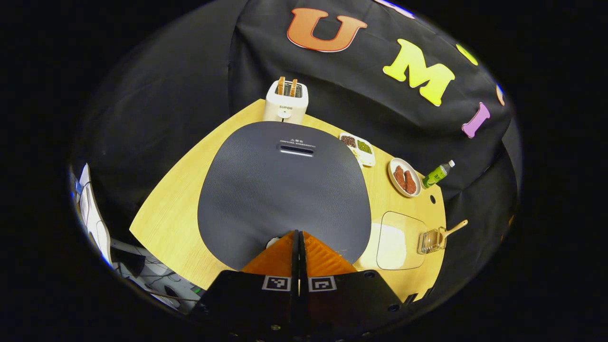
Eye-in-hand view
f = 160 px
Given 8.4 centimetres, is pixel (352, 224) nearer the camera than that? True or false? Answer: False
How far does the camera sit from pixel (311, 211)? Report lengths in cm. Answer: The camera is 15.8 centimetres from pixel (311, 211).
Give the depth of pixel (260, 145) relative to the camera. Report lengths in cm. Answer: Its depth is about 18.5 centimetres.
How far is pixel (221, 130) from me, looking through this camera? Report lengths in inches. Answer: 16.5 inches.
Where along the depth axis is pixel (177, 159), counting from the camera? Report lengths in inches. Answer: About 24.6 inches.
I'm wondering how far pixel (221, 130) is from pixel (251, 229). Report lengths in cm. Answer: The distance is about 41.6 centimetres.
